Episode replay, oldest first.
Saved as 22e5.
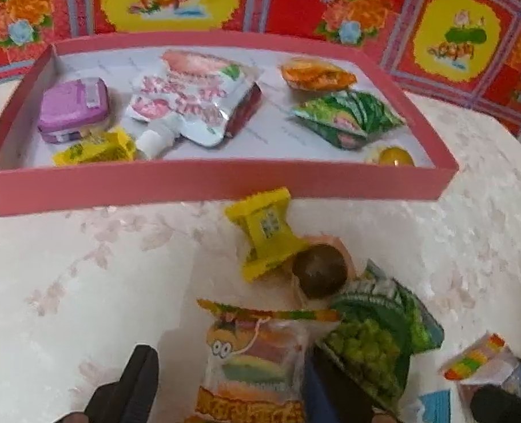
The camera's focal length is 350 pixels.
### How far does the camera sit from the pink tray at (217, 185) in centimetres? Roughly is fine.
The distance from the camera to the pink tray at (217, 185) is 17 cm.

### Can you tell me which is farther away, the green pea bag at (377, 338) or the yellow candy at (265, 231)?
Of the green pea bag at (377, 338) and the yellow candy at (265, 231), the camera is farther from the yellow candy.

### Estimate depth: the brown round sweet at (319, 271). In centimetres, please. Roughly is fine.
The image puts the brown round sweet at (319, 271) at a depth of 15 cm.

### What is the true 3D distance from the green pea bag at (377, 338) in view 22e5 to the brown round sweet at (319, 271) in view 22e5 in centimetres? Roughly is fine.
The straight-line distance between the green pea bag at (377, 338) in view 22e5 and the brown round sweet at (319, 271) in view 22e5 is 4 cm.

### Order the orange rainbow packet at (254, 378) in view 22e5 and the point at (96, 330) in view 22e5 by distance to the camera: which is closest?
The orange rainbow packet at (254, 378) in view 22e5 and the point at (96, 330) in view 22e5 differ in depth, and the closer of them is the orange rainbow packet at (254, 378) in view 22e5.

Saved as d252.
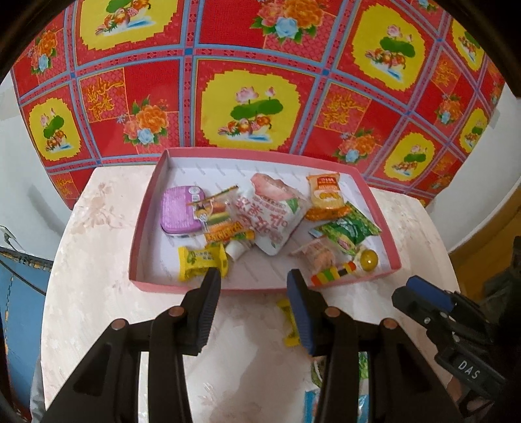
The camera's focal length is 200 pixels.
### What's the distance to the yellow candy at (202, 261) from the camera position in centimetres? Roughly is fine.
From the lens, the yellow candy at (202, 261) is about 16 cm away.

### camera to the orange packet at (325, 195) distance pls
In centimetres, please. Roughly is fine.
From the viewpoint of this photo, the orange packet at (325, 195) is 22 cm away.

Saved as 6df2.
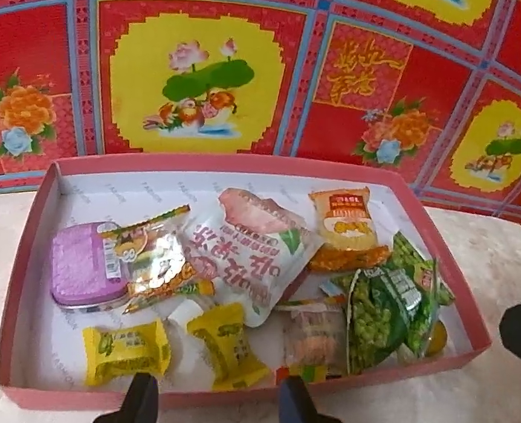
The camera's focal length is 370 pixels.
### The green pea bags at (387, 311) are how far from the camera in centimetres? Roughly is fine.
From where the picture was taken, the green pea bags at (387, 311) are about 18 cm away.

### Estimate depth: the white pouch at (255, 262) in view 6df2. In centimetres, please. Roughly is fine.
The distance between the camera and the white pouch at (255, 262) in view 6df2 comes out to 20 cm.

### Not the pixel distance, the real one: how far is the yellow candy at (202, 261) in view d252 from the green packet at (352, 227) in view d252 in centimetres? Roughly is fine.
In the real scene, the yellow candy at (202, 261) in view d252 and the green packet at (352, 227) in view d252 are separated by 16 cm, point to point.

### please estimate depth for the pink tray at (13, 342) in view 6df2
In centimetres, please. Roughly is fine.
The pink tray at (13, 342) in view 6df2 sits 14 cm from the camera.

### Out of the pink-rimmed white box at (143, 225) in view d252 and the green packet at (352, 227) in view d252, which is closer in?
Looking at the pink-rimmed white box at (143, 225) in view d252 and the green packet at (352, 227) in view d252, what sits nearer the lens is the pink-rimmed white box.

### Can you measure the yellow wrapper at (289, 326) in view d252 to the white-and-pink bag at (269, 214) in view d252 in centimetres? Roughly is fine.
Between the yellow wrapper at (289, 326) in view d252 and the white-and-pink bag at (269, 214) in view d252, the distance is 11 cm.

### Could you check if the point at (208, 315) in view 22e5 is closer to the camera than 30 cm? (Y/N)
Y

